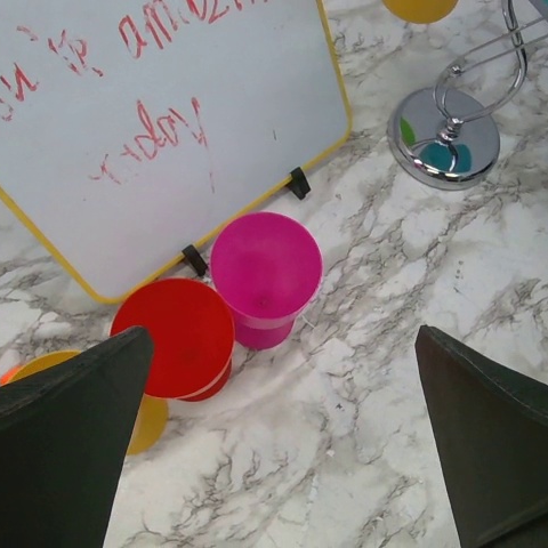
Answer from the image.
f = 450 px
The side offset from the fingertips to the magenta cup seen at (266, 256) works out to 26 millimetres left.
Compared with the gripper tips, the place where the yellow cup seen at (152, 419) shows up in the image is lower.
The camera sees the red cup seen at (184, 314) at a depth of 346 millimetres.
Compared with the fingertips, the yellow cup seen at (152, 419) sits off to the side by 137 millimetres left.
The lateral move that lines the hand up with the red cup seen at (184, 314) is 86 millimetres left.
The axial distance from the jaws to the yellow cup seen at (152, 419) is 89 millimetres.
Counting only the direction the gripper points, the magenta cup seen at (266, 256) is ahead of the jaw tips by 190 millimetres.
